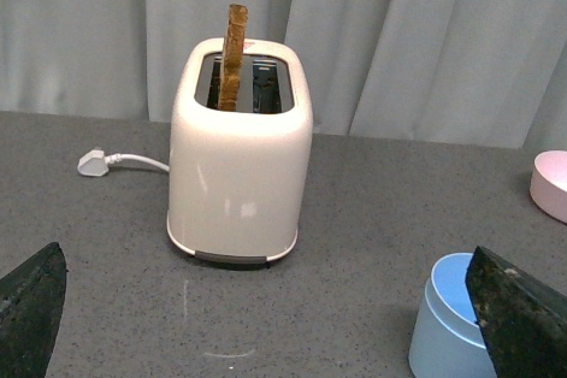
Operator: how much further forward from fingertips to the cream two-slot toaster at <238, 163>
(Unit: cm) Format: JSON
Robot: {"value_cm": 28.8}
